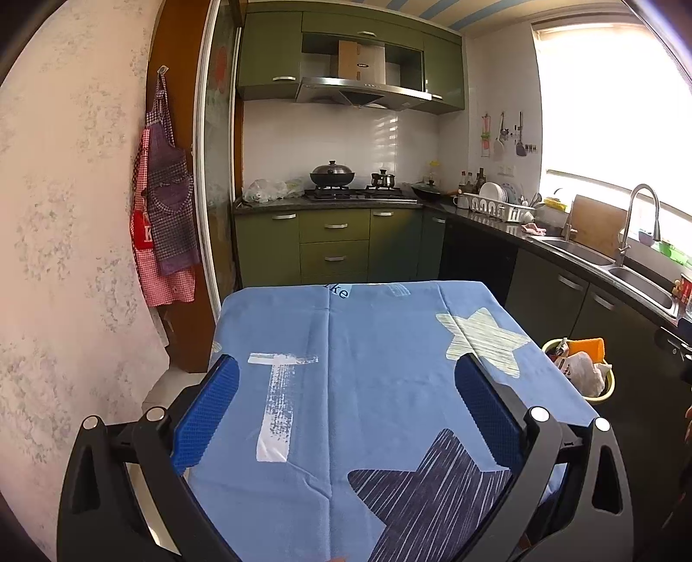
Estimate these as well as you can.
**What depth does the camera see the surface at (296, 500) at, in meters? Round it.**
around 0.21 meters

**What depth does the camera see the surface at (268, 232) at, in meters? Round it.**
around 1.59 meters

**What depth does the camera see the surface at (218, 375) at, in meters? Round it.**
around 0.10 meters

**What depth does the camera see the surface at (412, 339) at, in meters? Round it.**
around 0.48 meters

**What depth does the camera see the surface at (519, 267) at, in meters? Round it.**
around 1.01 meters

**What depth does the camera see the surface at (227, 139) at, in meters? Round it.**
around 1.35 meters

